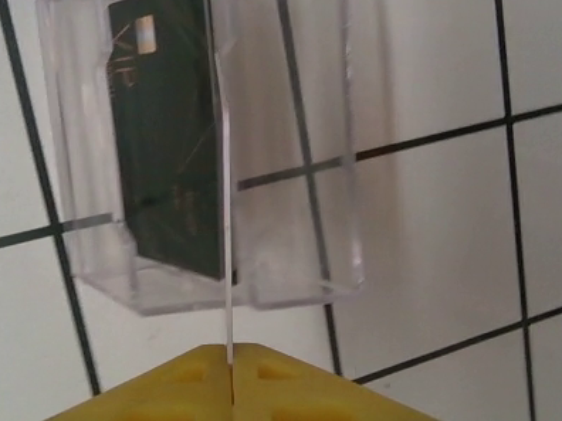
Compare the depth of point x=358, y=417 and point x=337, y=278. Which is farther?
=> point x=337, y=278
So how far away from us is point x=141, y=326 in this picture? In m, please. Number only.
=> 0.216
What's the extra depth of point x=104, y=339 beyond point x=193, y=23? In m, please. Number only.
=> 0.062
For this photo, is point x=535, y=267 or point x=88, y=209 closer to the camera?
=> point x=88, y=209
